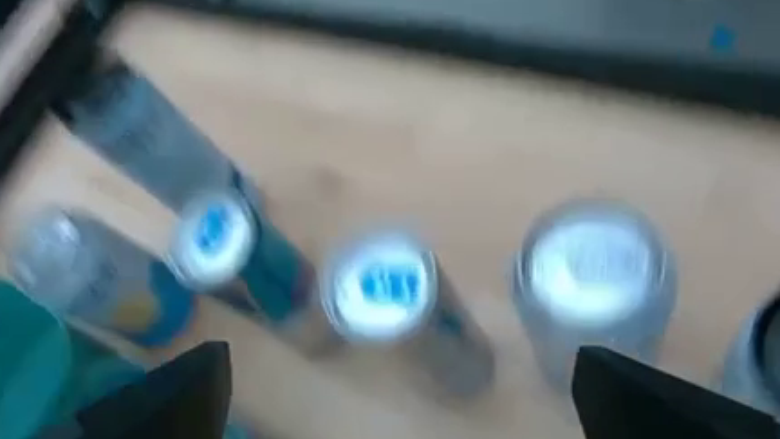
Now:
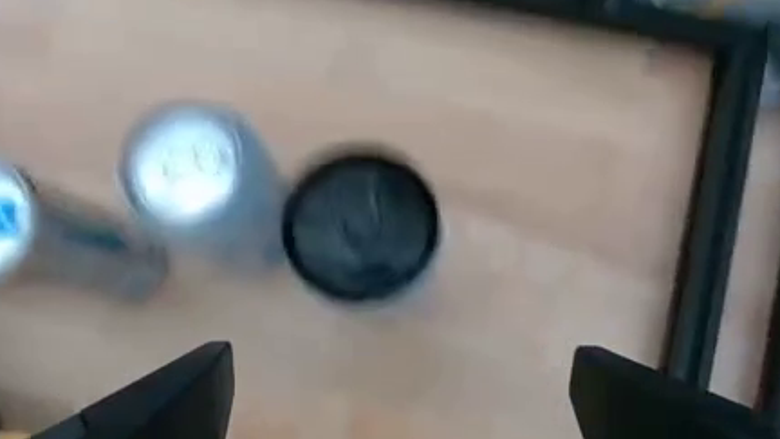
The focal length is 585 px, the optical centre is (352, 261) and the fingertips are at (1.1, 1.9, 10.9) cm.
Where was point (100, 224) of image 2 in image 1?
[461, 313]
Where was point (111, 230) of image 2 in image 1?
[461, 321]
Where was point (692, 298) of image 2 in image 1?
out of view
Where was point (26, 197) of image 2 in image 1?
[429, 272]
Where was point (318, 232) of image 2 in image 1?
out of view
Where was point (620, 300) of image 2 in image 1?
out of view
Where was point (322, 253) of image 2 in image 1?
out of view
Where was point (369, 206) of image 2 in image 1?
out of view
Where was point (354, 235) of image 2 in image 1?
out of view
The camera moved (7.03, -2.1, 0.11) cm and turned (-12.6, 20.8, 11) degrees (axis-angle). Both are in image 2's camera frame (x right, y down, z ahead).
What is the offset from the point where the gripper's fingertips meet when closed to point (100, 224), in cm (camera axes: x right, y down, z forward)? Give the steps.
In image 1: (461, 313)
Lens distortion: small
With the camera's turn undone = (461, 313) rotated by (12.6, -20.8, -11) degrees = (242, 182)
Shift in x = 242 - 100 = 142 px
Pixels from centre = 242 - 352 = -110 px
Depth = (focal length * move right - pixels from centre * move ahead) / shift = (585 * 7.03 - (-110) * 0.11) / 142 = (4112.55 - (-12.1)) / 142 = 4124.65 / 142 = 29.0 cm
Right of the camera = (x - centre x) * depth / focal length = (100 - 352) * 29.0 / 585 = -12.5 cm
Down from the camera = (y - centre y) * depth / focal length = (224 - 261) * 29.0 / 585 = -1.8 cm
Offset = (right, down, depth) - fingertips = (-12.5, -1.8, 29.0) - (1.1, 1.9, 10.9) = (-13.6, -3.7, 18.1) cm
If I closed now, would that point be between the fingertips? no
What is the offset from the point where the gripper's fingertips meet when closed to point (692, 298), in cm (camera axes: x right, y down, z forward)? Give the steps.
In image 1: out of view, so can't triangulate
Depth by eye ~ 31.0 cm
Right of the camera ~ 18.2 cm
Down from the camera ~ 2.0 cm
Offset = (right, down, depth) - fingertips = (18.2, 2.0, 31.0) - (1.1, 1.9, 10.9) = (17.1, 0.1, 20.1) cm
If I closed now, would that point be between the fingertips? no
